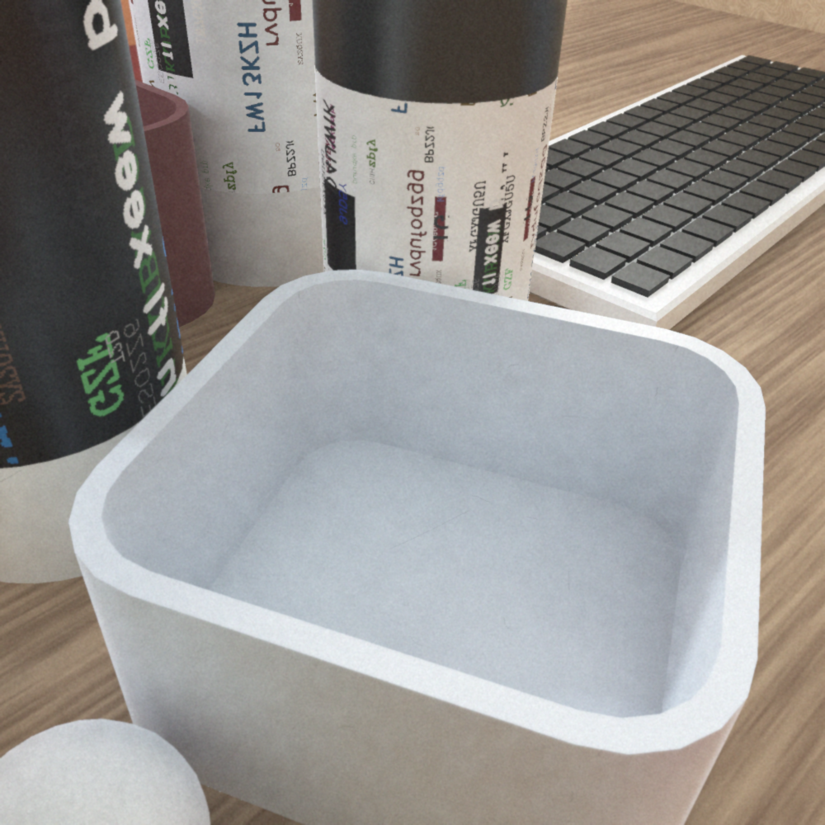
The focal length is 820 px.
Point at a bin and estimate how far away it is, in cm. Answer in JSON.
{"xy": [441, 546], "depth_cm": 22.2}
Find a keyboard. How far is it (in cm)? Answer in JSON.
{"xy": [680, 191], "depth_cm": 37.8}
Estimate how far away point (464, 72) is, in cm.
18.9
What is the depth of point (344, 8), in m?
0.189
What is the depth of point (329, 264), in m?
0.241
